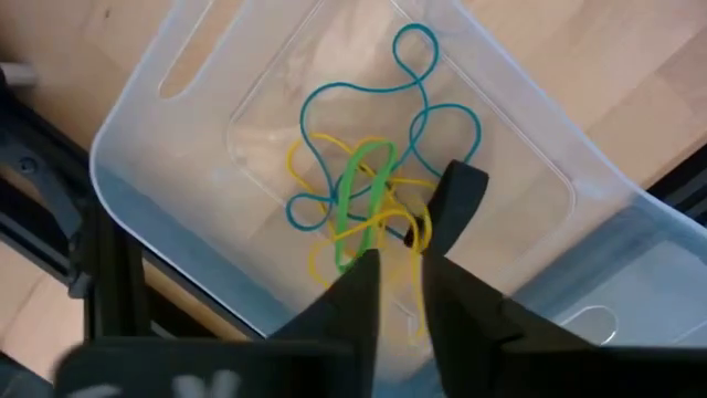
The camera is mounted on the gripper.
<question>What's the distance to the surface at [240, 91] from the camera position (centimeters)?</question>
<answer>Roughly 19 centimetres.</answer>
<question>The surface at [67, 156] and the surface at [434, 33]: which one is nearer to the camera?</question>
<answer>The surface at [434, 33].</answer>
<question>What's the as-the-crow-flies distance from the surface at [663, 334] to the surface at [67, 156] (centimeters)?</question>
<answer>Roughly 37 centimetres.</answer>
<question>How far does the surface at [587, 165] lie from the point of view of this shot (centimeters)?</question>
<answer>Roughly 19 centimetres.</answer>
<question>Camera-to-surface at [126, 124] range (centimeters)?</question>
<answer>Roughly 20 centimetres.</answer>
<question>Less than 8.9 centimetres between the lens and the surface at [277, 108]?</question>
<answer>No.</answer>
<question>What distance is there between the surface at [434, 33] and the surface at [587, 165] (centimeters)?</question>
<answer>Roughly 11 centimetres.</answer>
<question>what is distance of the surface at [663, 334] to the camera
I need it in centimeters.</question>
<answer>Roughly 21 centimetres.</answer>
